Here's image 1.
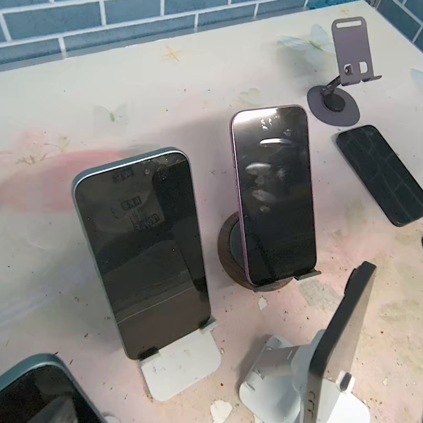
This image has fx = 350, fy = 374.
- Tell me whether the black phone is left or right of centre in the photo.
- right
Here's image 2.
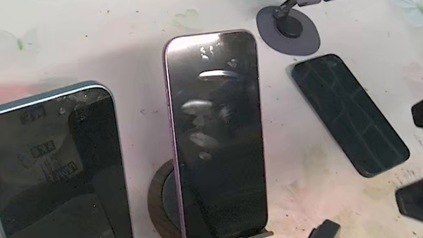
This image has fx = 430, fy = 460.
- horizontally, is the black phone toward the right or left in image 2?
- right
